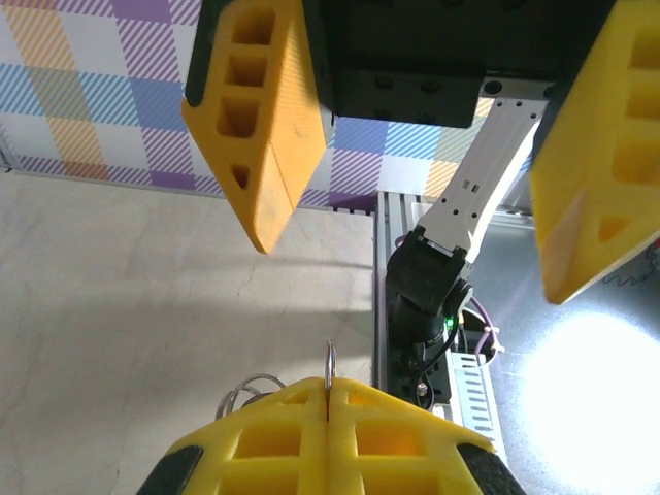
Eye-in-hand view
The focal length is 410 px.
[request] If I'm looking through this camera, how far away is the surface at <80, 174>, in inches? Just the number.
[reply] 31.7
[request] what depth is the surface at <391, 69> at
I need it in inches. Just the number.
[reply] 5.3
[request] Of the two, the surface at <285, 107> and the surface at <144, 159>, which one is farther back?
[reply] surface at <144, 159>
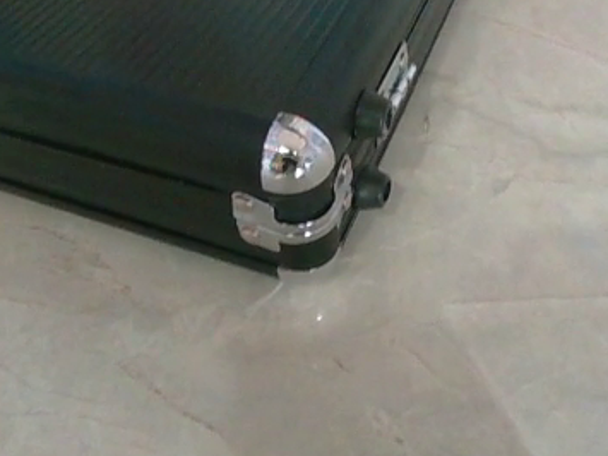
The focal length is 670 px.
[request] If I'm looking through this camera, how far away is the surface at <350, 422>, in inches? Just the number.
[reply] 7.5
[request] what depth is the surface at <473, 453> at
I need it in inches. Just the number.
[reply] 7.2
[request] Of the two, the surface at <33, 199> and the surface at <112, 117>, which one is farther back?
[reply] surface at <33, 199>
